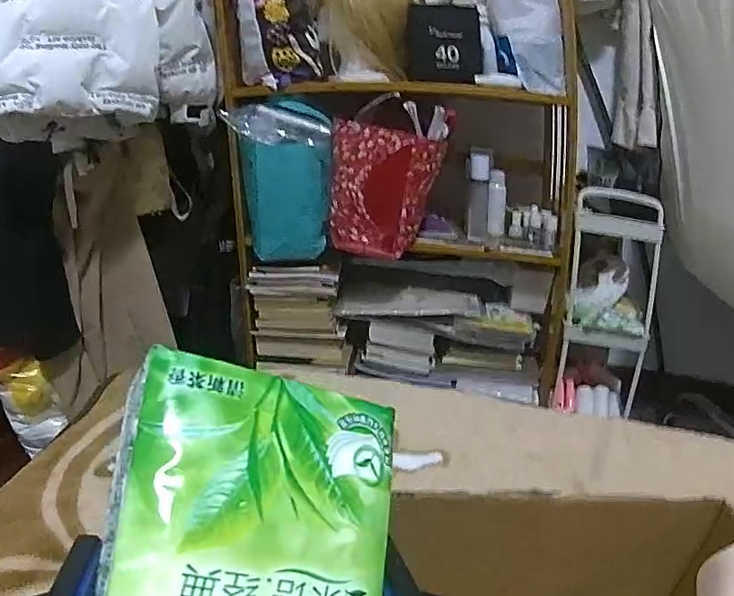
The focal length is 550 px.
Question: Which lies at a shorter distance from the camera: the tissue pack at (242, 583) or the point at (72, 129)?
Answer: The tissue pack at (242, 583).

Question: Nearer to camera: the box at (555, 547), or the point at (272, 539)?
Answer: The point at (272, 539).

